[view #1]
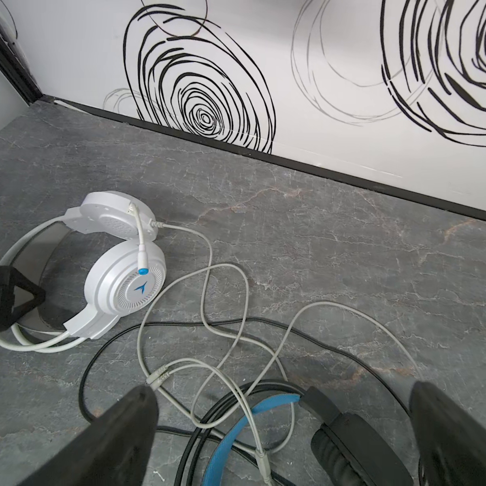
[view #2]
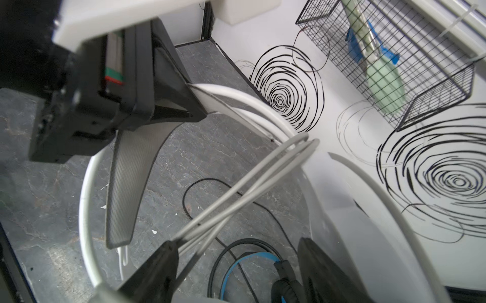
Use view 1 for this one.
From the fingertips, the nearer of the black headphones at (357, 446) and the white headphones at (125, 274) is the black headphones.
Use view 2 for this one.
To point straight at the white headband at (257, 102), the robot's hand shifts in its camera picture up.
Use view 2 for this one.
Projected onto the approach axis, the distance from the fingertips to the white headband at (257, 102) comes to 6.4 cm.
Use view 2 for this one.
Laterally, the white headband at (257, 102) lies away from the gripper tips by 1.6 cm to the right.
